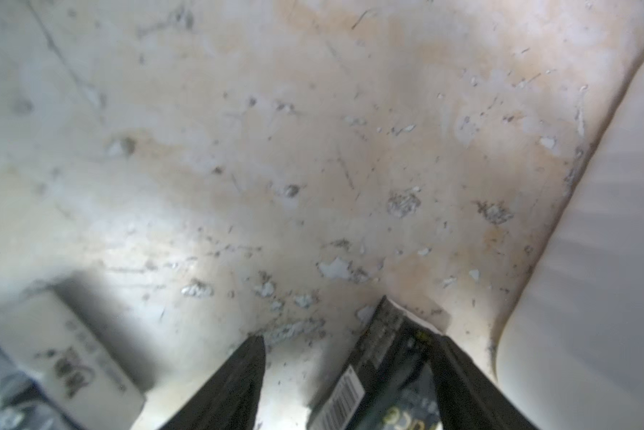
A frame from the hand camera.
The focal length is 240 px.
[INFO] fingertip-to-black packet at x=388, y=375 lateral offset: 1.8cm to the right
[INFO] fingers-to-black packet at x=388, y=375 vertical offset, tool frame: 0.3cm down
